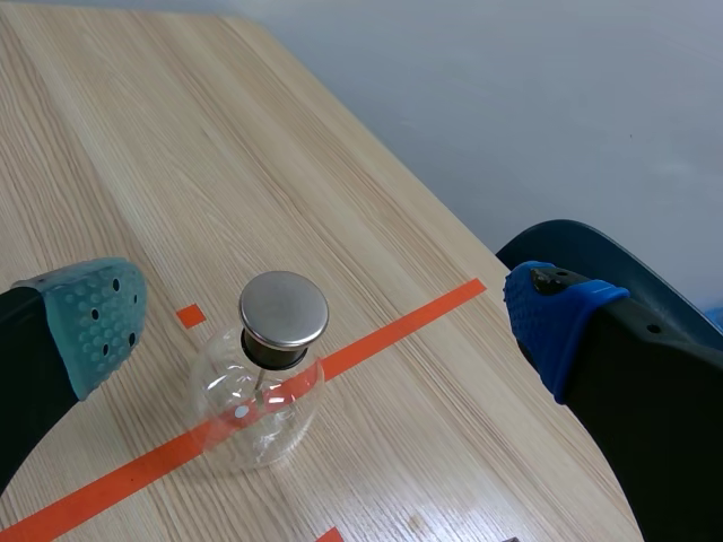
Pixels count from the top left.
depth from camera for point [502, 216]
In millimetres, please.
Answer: 1002 mm
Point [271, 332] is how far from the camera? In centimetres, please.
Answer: 22.6 cm
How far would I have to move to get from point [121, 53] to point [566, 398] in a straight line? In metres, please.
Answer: 0.727 m
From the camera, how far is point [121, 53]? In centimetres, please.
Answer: 61.2 cm
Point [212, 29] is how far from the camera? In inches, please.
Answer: 29.3 in
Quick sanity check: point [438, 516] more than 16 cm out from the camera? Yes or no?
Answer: Yes
